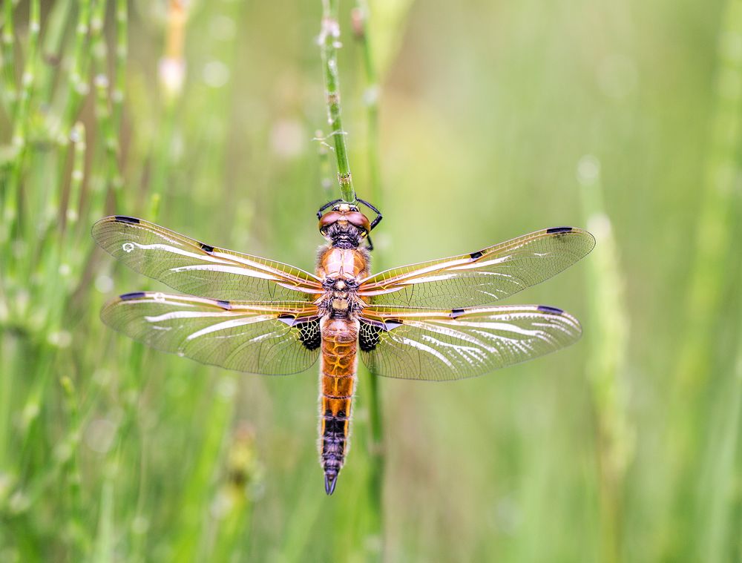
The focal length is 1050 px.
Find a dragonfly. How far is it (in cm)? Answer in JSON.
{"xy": [340, 307], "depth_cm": 15.4}
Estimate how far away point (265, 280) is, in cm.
15.8
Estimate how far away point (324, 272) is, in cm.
15.6
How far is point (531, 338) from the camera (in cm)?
14.9
